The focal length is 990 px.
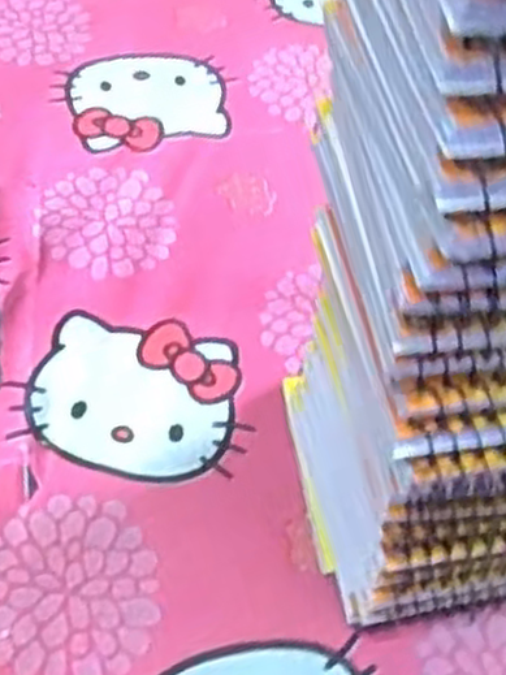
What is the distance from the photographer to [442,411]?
0.237 meters

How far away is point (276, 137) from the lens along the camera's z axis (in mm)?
490

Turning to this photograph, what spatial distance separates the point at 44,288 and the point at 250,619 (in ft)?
0.541

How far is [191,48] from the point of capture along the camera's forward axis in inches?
20.78

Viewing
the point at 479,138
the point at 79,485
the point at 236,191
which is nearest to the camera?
the point at 479,138

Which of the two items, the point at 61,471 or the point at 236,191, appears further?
the point at 236,191

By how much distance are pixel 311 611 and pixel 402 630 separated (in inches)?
1.23

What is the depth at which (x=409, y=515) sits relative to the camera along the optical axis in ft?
0.920

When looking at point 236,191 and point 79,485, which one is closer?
point 79,485

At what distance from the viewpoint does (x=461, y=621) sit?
339 mm

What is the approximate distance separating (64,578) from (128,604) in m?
0.023

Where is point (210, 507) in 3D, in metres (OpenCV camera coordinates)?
(-0.015, 0.062, 0.361)

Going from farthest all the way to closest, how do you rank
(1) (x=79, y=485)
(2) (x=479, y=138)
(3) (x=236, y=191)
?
(3) (x=236, y=191) → (1) (x=79, y=485) → (2) (x=479, y=138)

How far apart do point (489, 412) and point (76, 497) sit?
0.172m

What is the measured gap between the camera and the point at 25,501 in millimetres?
353

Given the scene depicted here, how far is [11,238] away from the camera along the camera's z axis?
0.430m

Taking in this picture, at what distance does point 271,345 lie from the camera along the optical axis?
40.8 cm

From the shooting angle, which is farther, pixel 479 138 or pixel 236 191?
pixel 236 191

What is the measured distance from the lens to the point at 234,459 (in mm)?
373

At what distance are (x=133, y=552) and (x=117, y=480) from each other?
0.029 meters

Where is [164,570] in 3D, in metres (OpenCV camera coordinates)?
(-0.030, 0.080, 0.344)

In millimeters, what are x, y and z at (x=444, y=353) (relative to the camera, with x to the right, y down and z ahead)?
(43, 3, 221)

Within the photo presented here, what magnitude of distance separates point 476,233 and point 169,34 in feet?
1.268
